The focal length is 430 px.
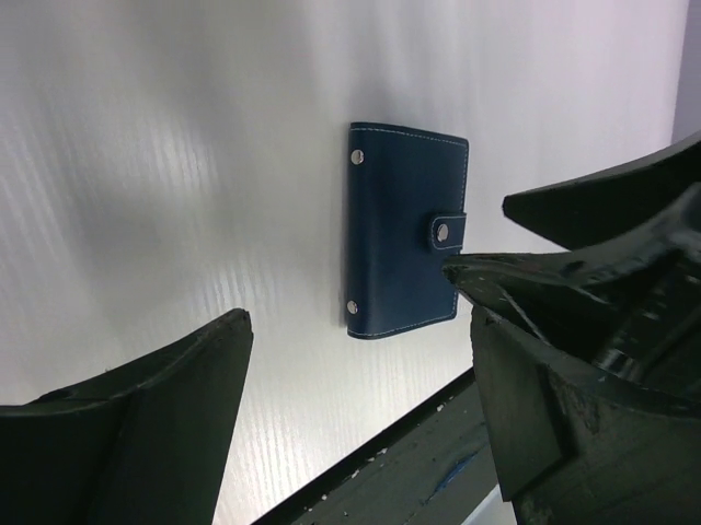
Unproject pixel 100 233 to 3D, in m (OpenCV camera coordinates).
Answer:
(-0.087, -0.010, 0.144)

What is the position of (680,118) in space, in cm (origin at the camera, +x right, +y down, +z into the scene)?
(40.9, -18.3, 53.3)

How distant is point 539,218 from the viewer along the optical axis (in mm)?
220

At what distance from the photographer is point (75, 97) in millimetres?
133

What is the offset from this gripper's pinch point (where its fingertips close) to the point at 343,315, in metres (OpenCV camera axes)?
(-0.008, 0.008, 0.074)

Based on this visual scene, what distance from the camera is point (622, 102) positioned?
414 mm

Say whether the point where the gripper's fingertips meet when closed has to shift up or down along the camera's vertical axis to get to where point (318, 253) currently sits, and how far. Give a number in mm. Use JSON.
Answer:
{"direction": "up", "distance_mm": 24}

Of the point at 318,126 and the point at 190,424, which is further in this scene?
the point at 318,126

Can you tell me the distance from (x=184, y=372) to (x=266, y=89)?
0.411 ft

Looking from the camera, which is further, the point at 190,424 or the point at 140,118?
the point at 140,118

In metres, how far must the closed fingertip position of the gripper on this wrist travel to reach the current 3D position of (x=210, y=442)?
0.061

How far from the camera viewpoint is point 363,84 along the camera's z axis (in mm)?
206

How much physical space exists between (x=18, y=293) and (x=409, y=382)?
0.675 ft

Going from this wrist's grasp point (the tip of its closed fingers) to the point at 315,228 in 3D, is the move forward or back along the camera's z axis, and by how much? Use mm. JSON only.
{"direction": "forward", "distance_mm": 53}

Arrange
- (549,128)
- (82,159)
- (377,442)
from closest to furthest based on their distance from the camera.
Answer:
(82,159) → (377,442) → (549,128)

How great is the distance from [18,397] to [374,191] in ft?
0.505

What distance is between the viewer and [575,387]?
0.258 feet

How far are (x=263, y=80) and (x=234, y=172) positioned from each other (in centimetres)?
3.9

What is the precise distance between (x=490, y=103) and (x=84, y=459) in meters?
0.280

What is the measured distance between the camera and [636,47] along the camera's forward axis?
416 mm

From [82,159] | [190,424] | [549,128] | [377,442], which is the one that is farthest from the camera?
[549,128]

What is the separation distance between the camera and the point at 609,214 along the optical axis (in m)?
0.193

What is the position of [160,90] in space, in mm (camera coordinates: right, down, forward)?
(-69, -61, 149)

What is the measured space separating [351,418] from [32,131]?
19.5 cm

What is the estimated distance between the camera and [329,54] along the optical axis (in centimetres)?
19.0

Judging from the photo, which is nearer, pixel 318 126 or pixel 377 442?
pixel 318 126

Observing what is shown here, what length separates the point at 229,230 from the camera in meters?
0.174
